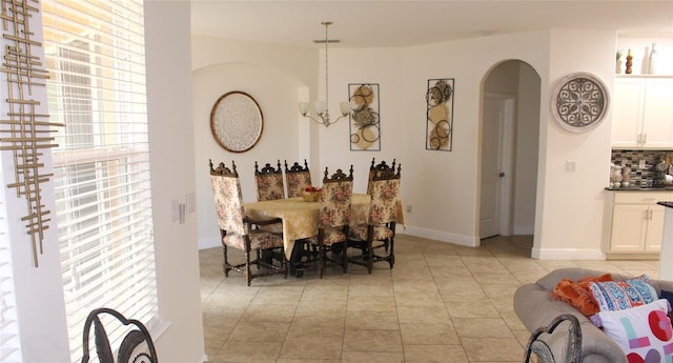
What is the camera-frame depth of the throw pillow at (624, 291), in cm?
229.5
